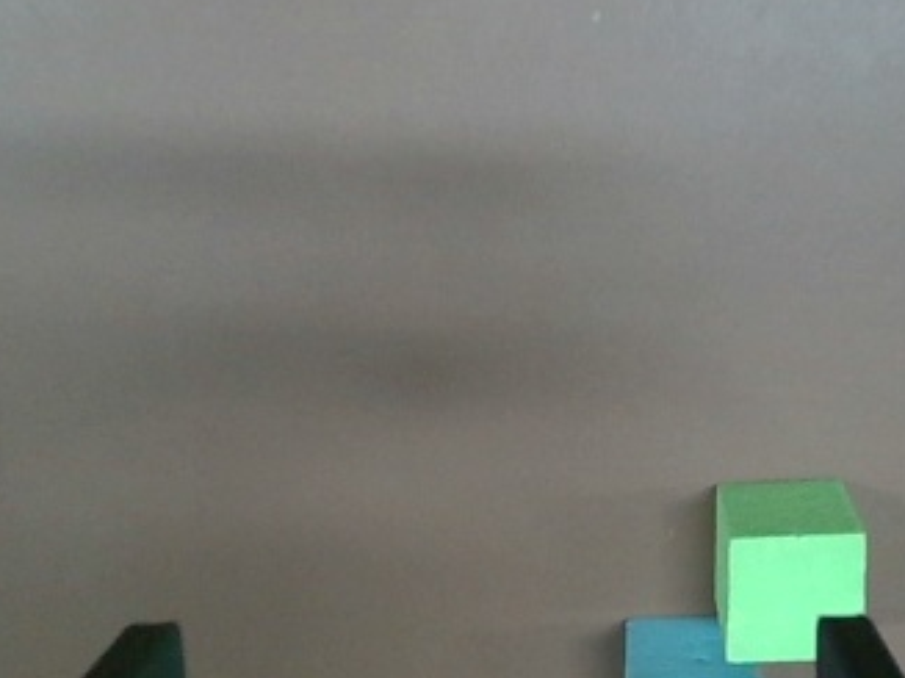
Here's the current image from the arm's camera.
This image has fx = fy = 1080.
To fit around the green cube, the fingers should spread 6.3 centimeters.
From the lens, the green cube is about 46.1 centimeters away.
